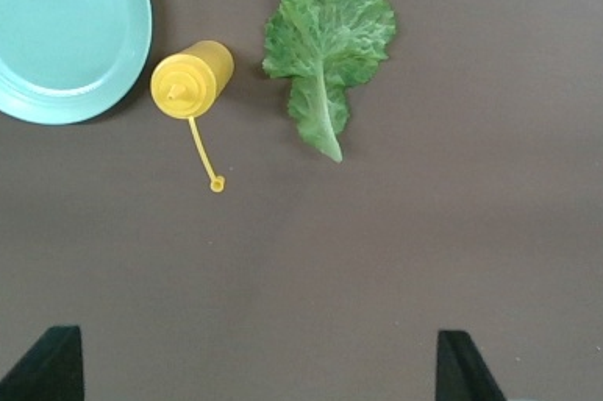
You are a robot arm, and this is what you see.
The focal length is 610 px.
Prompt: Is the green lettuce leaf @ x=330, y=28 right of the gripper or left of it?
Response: right

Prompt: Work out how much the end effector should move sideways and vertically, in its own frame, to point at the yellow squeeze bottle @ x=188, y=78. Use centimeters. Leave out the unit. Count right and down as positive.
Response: [-6.9, -6.1]

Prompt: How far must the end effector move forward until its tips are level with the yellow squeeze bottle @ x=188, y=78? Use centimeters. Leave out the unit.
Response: 27.1

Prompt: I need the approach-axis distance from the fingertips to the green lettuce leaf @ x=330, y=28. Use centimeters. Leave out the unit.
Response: 39.9

